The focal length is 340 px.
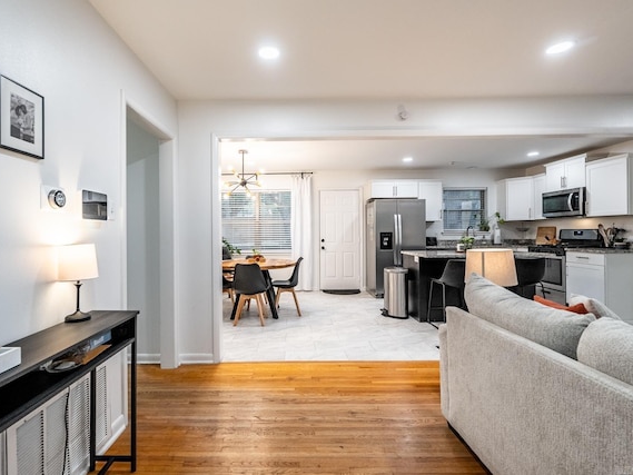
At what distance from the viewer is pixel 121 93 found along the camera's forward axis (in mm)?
2187

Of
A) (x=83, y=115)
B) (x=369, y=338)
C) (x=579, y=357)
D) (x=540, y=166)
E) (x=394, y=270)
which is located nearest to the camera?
(x=579, y=357)

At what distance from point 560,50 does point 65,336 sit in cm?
347

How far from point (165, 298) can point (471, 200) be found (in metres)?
6.20

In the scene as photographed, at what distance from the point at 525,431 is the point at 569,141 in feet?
16.3

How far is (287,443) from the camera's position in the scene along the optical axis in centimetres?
199

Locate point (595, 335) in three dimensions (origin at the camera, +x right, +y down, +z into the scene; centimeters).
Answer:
(98, 34, 124)

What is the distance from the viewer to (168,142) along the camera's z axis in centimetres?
309

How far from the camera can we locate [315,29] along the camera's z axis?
2171mm

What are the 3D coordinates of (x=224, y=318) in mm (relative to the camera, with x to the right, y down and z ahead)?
(-1306, 1145, 4770)

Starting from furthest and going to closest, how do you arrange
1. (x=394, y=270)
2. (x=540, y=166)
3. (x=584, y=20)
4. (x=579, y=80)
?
(x=540, y=166) > (x=394, y=270) > (x=579, y=80) > (x=584, y=20)

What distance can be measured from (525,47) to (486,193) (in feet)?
16.5

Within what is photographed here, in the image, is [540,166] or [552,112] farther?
[540,166]

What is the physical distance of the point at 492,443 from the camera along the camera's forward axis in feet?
5.27

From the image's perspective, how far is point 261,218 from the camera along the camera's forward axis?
280 inches

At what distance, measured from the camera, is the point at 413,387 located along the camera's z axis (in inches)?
107

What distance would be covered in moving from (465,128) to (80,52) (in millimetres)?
3090

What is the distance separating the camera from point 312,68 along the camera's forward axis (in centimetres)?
267

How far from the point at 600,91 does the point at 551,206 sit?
288 centimetres

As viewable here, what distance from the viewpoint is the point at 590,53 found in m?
2.58

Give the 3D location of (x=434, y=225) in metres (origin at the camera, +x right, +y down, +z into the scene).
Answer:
(2.38, -0.25, 7.03)

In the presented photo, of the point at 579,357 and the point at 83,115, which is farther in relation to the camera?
the point at 83,115

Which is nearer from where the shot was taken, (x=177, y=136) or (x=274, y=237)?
(x=177, y=136)
